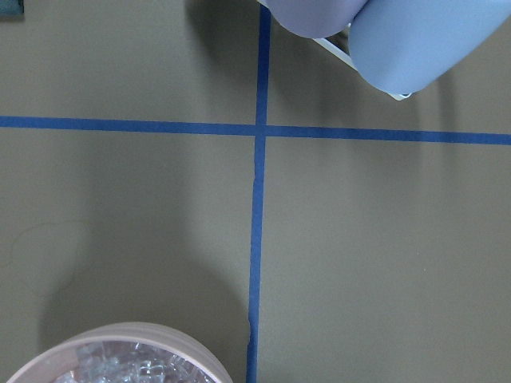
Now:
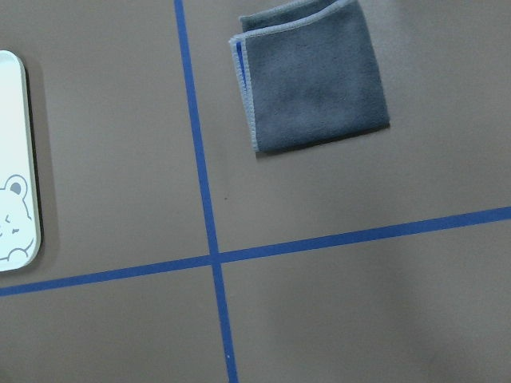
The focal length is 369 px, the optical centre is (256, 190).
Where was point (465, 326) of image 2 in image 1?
[53, 215]
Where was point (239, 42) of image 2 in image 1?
out of view
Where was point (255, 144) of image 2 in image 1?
out of view
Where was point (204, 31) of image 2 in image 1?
out of view
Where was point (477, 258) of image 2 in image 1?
[74, 159]
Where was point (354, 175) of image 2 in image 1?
out of view
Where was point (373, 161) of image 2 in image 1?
[2, 51]
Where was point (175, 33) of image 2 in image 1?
out of view
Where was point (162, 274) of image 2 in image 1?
out of view
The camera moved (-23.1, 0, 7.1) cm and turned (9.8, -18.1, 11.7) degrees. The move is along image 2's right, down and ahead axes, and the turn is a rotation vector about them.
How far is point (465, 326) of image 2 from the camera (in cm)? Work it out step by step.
Match in image 1: (53, 215)
Lens distortion: small
With the camera's turn undone = (53, 215) rotated by (-9.8, 18.1, -11.7) degrees = (196, 300)
Shift in x = 196 - 465 = -269 px
Pixels from centre = 196 - 256 = -60 px
Depth = (focal length * move right - pixels from centre * move ahead) / shift = (369 * (-23.1) - (-60) * 7.1) / (-269) = (-8523.9 - (-426)) / (-269) = -8097.9 / (-269) = 30.1 cm
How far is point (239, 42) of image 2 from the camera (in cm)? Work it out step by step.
Match in image 1: out of view, so can't triangulate
Depth: about 36.4 cm
